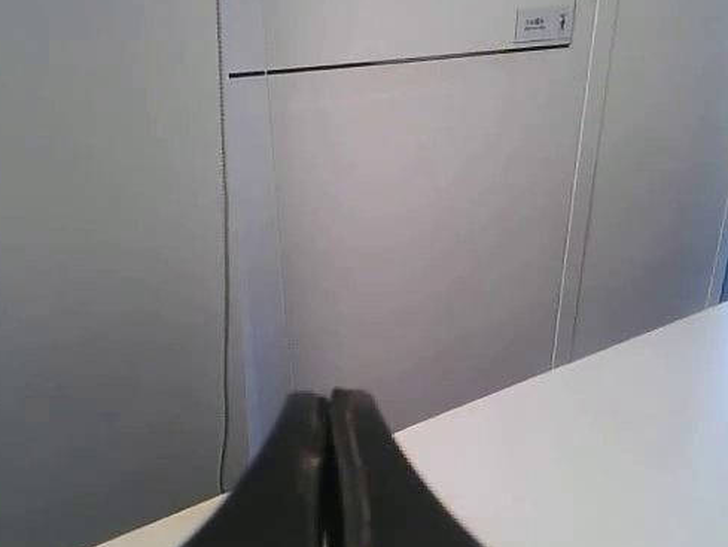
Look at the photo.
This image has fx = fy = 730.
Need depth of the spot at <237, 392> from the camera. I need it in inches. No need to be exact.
45 inches, roughly.

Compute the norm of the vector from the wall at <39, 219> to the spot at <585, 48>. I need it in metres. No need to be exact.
~1.00 metres

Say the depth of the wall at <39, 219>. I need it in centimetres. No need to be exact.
86 centimetres, roughly.

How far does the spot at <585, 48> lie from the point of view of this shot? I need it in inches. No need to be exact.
Roughly 54 inches from the viewpoint.

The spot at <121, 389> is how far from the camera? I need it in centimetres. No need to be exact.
The depth is 101 centimetres.

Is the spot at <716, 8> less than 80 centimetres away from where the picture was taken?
nope

